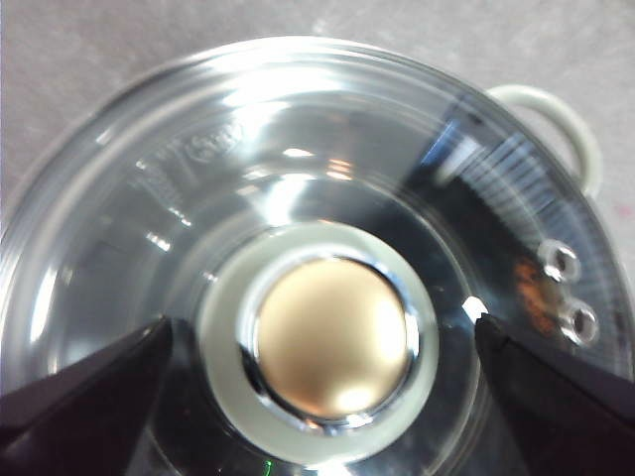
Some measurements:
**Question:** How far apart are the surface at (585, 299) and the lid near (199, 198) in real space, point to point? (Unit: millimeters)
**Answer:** distance from the surface at (585, 299) to the lid near (199, 198) is roughly 165 mm

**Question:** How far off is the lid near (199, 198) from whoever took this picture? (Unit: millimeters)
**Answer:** The estimated depth of the lid near (199, 198) from the camera is 192 mm.

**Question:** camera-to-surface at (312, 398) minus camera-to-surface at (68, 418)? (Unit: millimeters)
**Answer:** Along the viewing axis, the surface at (312, 398) lies beyond the surface at (68, 418) by 29 mm.

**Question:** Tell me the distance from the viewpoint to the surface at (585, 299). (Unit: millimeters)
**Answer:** Measured from the camera, the surface at (585, 299) is 185 mm away.

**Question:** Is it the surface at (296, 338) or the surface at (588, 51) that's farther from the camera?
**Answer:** Of the two, the surface at (296, 338) and the surface at (588, 51), the farther is the surface at (588, 51).

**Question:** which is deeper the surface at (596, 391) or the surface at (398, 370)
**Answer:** Between the surface at (596, 391) and the surface at (398, 370), the object deeper in the scene is the surface at (398, 370).

